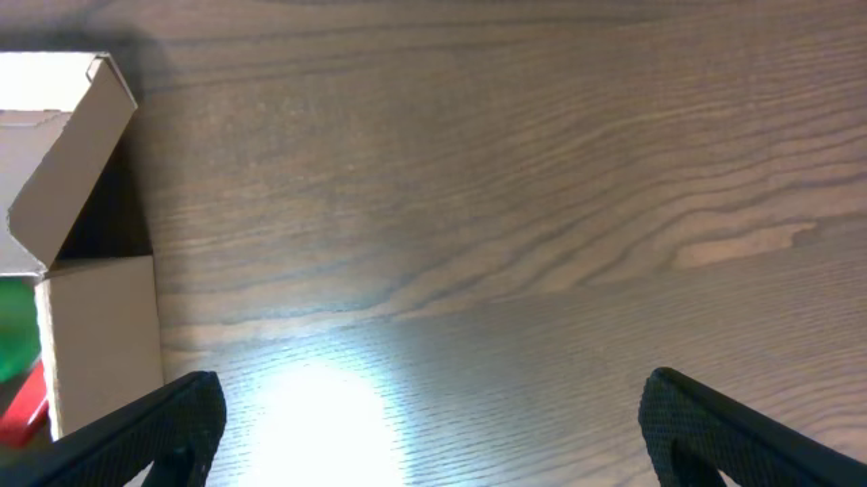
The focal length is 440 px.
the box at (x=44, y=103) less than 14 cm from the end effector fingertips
No

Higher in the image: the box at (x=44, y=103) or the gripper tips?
The box at (x=44, y=103)

